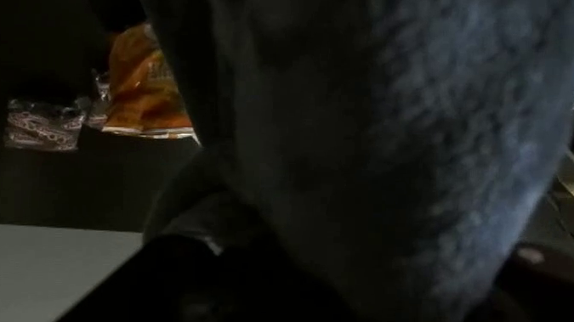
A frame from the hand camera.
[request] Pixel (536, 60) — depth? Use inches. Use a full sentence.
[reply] In this image, the depth of pixel (536, 60) is roughly 3.5 in.
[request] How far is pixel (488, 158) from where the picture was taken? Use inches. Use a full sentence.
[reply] The z-distance from the camera to pixel (488, 158) is 3.6 in.
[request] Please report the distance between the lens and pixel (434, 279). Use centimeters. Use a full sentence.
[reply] Measured from the camera, pixel (434, 279) is 9.6 cm away.
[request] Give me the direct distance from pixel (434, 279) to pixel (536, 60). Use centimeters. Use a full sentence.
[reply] Going straight from pixel (434, 279) to pixel (536, 60) covers 3.4 cm.
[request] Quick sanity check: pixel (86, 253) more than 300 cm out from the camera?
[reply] Nope.
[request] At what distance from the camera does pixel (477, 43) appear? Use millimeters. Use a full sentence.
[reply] The camera is separated from pixel (477, 43) by 85 mm.
